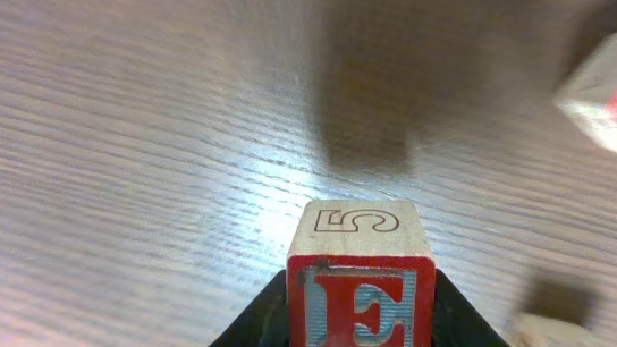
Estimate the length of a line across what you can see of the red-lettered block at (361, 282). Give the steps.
Actual span ≈ 3.0 cm
Edge pixels: (287, 282), (434, 282)
Span in pixels = 434 - 287 = 147 px
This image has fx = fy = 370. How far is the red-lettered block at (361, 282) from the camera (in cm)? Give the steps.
Depth = focal length × actual span / span in pixels = 370 × 3.0 / 147 = 7.6 cm
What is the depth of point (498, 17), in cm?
12.1
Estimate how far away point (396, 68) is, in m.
0.127
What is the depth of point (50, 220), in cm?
14.8
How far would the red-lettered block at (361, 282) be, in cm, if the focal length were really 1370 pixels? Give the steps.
Depth = focal length × actual span / span in pixels = 1370 × 3.0 / 147 = 28.0 cm
